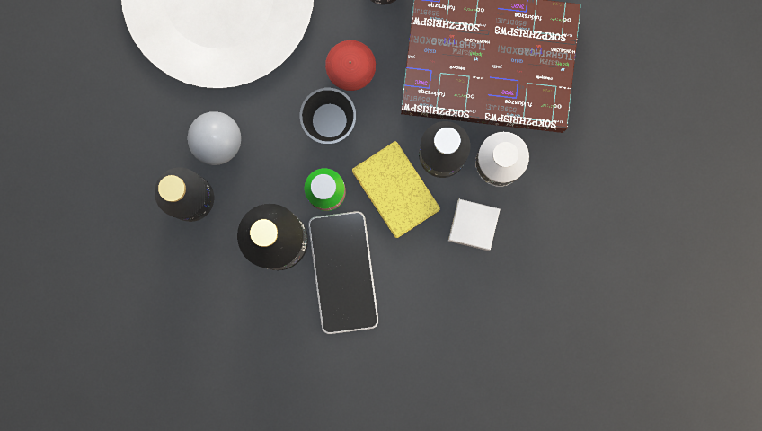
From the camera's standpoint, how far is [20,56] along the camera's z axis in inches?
105.21

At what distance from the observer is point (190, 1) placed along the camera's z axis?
8.760 feet

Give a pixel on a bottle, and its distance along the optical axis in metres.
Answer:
(324,189), 2.543 metres

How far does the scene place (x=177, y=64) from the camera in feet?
8.710

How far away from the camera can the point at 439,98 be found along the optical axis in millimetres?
2607

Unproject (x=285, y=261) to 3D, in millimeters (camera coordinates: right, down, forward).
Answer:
(-112, 54, 2469)

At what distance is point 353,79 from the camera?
2.616 metres

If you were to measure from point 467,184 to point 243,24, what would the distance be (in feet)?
1.139

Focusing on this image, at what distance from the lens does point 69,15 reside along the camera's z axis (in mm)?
2674

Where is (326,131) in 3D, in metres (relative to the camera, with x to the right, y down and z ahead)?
(-0.068, -0.106, 2.662)

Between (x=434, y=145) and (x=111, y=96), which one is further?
(x=111, y=96)

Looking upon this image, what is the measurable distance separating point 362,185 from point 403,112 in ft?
0.343

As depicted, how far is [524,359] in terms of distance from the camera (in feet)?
8.707

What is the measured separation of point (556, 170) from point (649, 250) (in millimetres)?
154

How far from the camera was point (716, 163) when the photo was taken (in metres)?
2.662

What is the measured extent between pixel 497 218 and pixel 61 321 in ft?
1.846

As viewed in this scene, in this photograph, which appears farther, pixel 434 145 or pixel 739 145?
pixel 739 145

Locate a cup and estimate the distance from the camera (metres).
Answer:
(327, 115), 2.663 metres
